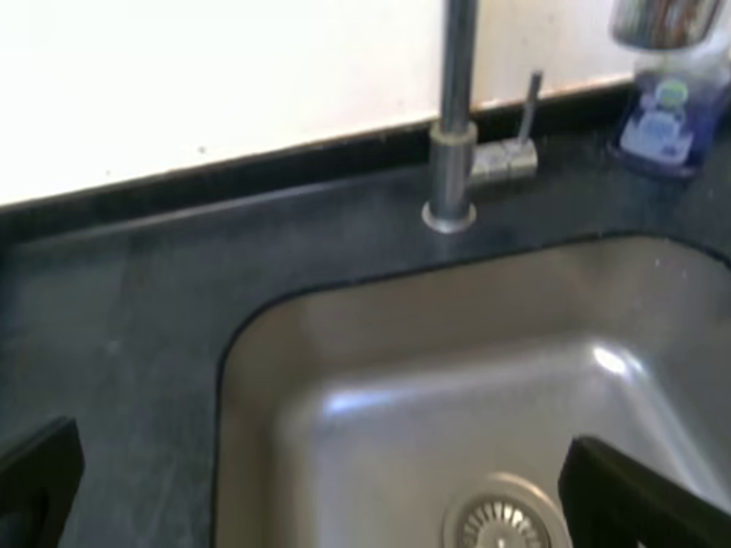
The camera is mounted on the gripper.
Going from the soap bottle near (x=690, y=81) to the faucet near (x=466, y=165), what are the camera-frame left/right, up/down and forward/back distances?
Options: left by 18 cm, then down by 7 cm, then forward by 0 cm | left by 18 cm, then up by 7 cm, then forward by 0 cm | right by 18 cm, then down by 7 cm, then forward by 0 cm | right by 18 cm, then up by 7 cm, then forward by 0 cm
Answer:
left by 18 cm, then down by 7 cm, then forward by 0 cm
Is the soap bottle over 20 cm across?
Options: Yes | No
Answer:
No
